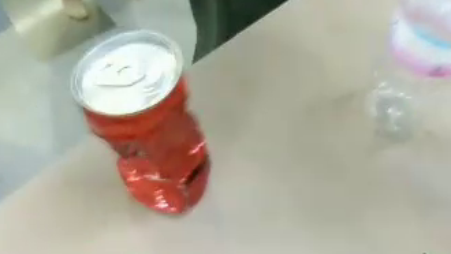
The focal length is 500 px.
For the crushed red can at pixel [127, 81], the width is 1.8 inches.
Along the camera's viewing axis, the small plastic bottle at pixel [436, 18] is 10.1 inches out.
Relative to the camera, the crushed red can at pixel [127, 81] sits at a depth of 8.7 inches.
